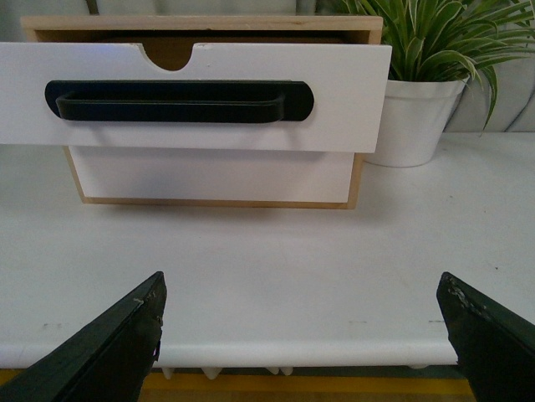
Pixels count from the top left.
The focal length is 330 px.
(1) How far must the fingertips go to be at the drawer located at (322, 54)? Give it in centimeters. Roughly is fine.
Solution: 19
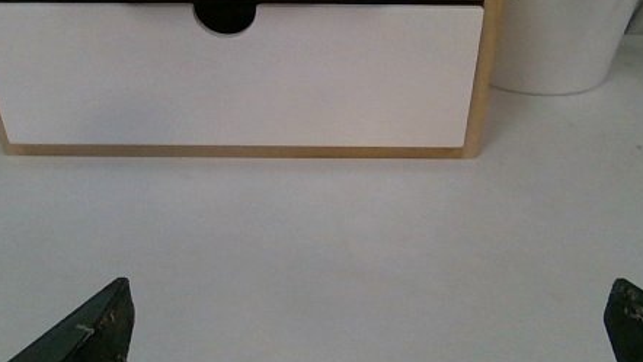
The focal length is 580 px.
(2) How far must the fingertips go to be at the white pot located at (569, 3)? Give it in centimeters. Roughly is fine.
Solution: 44
